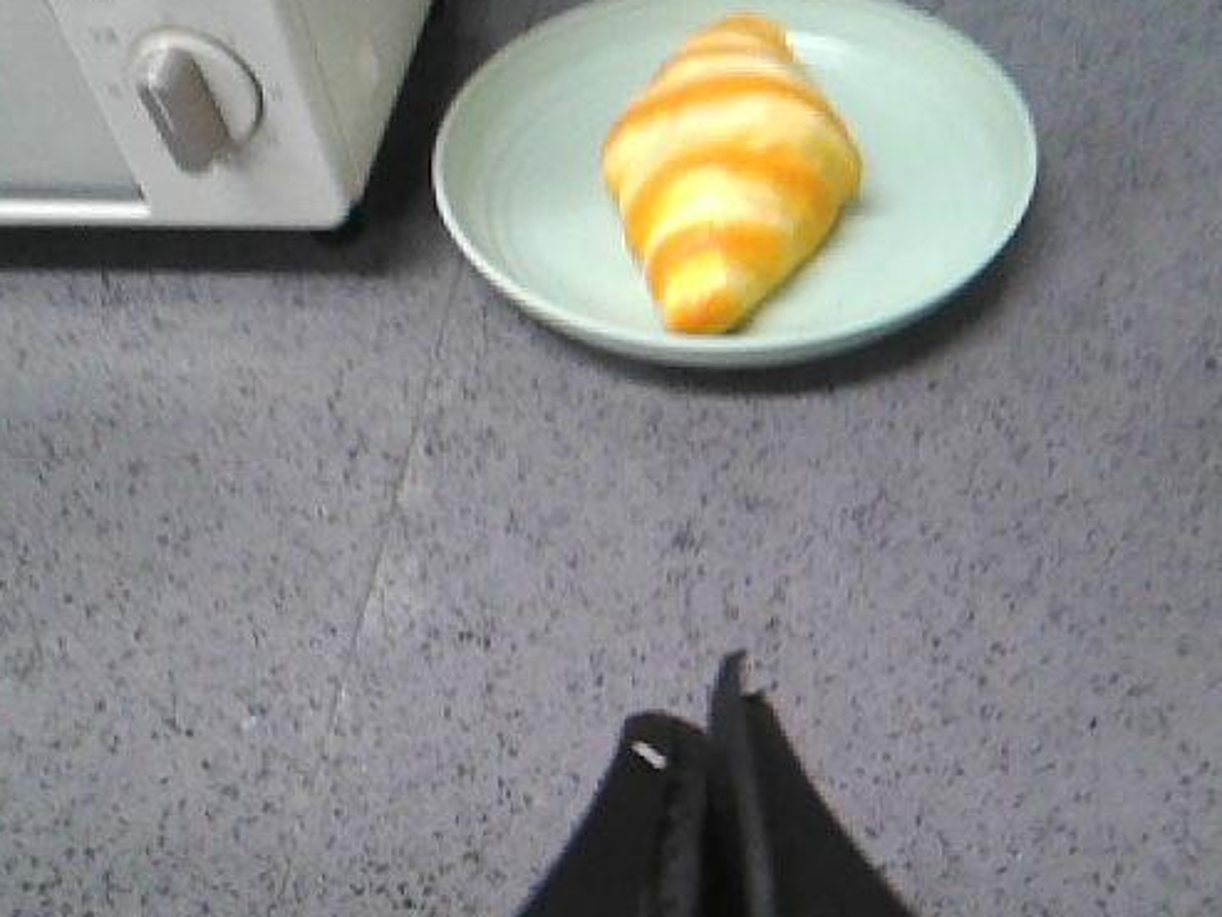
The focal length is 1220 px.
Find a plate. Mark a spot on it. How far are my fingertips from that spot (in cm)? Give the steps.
Where the fingertips would meet: pixel (710, 804), depth: about 11.7 cm
Plate: pixel (938, 115), depth: about 43.0 cm
Ahead = object depth - fingertip depth = 43.0 - 11.7 = 31.3 cm
Right of the fingertips: about 8.8 cm
Down from the fingertips: about -15.6 cm
Straight-line distance = sqrt(ahead^2 + right^2 + down^2) = sqrt(31.3^2 + 8.8^2 + (-15.6)^2) = 36.1 cm
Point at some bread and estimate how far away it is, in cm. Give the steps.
Pixel: (732, 164)
Opposite edges: (657, 74), (788, 276)
Span in the image = sqrt((788 - 657)^2 + (276 - 74)^2) = 241 px
Actual span: about 8.0 cm
Depth = focal length * actual span / span in the image = 1220 * 8.0 / 241 = 40.5 cm
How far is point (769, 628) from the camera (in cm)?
31.6
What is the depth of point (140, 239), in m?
0.426
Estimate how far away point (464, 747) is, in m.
0.299
